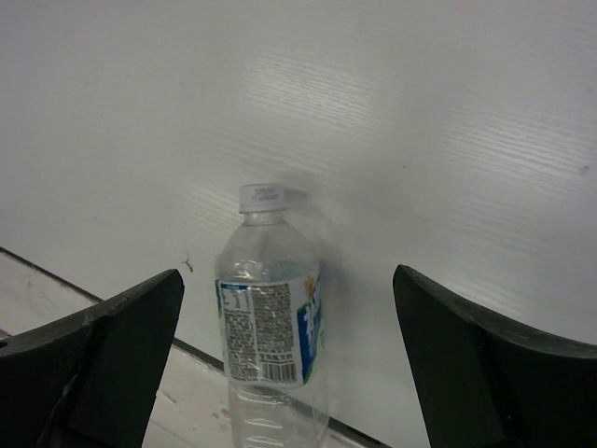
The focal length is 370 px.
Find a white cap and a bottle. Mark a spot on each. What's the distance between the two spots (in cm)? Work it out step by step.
White cap: pixel (257, 198), depth ≈ 23.3 cm
Bottle: pixel (268, 289), depth ≈ 21.9 cm
Gap across the image ≈ 5.6 cm
Depth gap = 23.3 - 21.9 = 1.4 cm
Distance = √(gap across the image² + depth gap²) = √(5.6² + 1.4²) = 5.8 cm
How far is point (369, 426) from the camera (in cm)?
28.6
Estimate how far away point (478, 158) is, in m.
0.226
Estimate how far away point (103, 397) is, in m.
0.091
